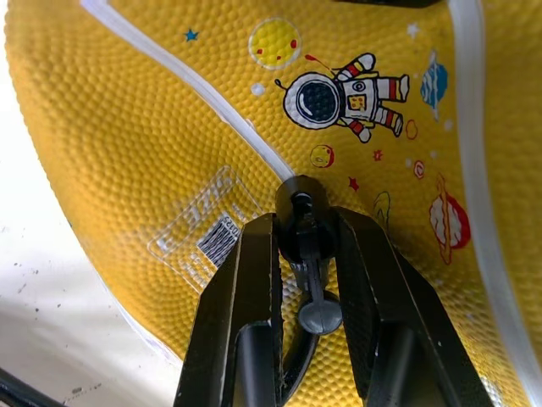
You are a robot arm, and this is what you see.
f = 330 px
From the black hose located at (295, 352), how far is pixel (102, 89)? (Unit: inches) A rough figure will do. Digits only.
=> 4
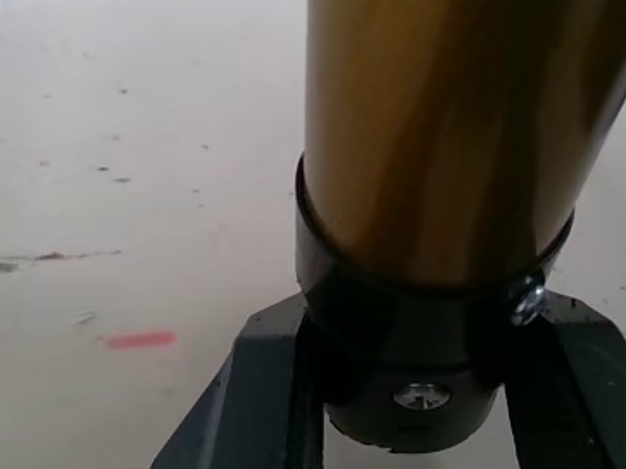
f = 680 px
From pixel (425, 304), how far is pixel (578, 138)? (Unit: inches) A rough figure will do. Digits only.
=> 1
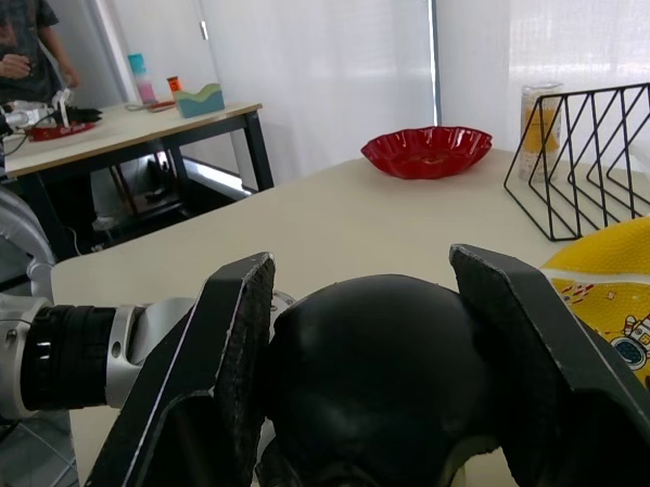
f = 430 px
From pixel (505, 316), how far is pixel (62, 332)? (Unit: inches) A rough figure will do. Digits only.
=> 10
